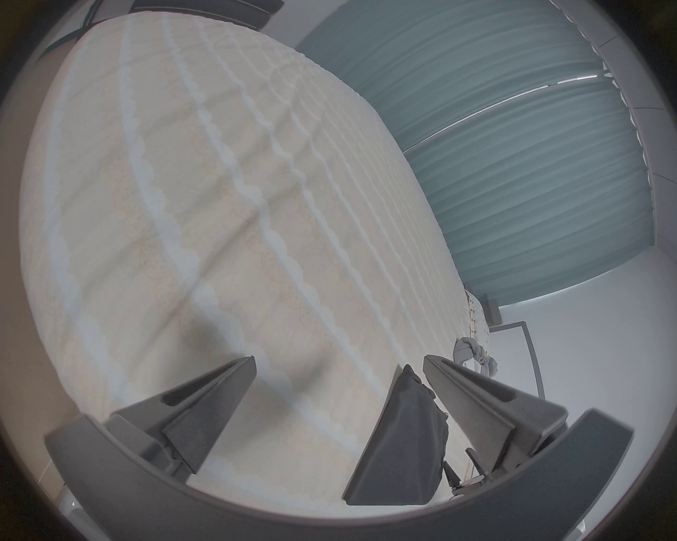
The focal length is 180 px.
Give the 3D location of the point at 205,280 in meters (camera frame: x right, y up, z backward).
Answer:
(-0.088, -0.006, -0.105)

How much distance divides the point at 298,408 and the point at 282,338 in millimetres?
60

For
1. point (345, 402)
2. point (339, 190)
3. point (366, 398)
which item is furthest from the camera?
point (339, 190)

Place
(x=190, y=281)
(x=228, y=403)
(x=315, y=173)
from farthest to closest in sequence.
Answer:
(x=315, y=173), (x=190, y=281), (x=228, y=403)

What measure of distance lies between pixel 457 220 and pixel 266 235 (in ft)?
5.416

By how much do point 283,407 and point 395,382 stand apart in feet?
0.588

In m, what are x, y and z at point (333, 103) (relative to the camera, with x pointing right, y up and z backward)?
(-0.012, 0.467, -0.398)

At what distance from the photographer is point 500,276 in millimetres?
1350

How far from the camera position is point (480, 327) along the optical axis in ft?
3.234

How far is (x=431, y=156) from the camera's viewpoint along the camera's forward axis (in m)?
1.209

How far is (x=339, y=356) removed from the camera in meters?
0.173

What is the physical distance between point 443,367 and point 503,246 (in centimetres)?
180.5

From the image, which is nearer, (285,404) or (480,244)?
(285,404)

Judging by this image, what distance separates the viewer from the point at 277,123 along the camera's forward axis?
0.197 meters

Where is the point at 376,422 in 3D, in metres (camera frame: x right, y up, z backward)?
(0.046, -0.185, -0.181)

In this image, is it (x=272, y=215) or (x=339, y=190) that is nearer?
(x=272, y=215)

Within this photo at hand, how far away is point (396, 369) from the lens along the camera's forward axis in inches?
9.59

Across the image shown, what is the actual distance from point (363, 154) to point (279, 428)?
50.9 centimetres

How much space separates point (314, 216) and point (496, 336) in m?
1.765

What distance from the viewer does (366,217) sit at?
306 millimetres

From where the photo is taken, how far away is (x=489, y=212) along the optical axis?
1176mm

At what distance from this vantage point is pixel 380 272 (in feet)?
0.929

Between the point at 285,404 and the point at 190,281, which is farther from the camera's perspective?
the point at 285,404
